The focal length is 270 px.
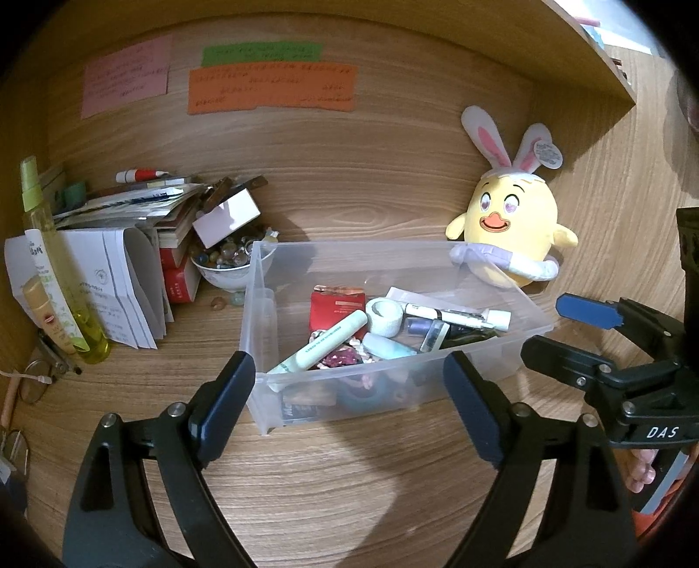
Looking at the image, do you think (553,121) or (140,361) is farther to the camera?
(553,121)

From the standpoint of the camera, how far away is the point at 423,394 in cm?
19.7

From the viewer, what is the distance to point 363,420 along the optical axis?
0.641 ft

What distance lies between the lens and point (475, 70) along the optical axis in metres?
0.278

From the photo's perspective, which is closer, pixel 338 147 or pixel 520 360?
pixel 520 360

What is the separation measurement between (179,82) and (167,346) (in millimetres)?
309

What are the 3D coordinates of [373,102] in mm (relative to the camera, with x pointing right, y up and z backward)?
(31, 235, -292)

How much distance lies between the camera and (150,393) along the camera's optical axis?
17.8 cm

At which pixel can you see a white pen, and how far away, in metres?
(455, 313), 0.246 metres

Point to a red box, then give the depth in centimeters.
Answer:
[337, 308], 25.9 centimeters

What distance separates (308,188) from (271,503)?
1.134 ft

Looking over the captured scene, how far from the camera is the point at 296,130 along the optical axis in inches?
11.46

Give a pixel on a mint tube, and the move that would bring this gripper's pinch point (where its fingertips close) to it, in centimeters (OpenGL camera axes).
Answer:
(323, 345), offset (-2.0, -1.4, -7.4)

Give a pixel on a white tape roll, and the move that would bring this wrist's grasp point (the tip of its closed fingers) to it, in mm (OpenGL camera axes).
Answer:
[385, 317], offset (34, 2, -125)

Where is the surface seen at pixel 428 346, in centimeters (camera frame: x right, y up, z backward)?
(7.2, -5.8, -23.3)

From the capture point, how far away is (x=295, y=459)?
0.528 ft

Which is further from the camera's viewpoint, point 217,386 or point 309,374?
point 309,374

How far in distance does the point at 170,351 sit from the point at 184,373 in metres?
0.037

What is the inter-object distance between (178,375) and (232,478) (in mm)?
111

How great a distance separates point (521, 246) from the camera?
0.296m

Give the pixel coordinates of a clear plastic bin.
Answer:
(262, 280)

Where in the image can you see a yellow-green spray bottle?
(57, 262)

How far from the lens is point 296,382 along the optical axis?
5.46 inches
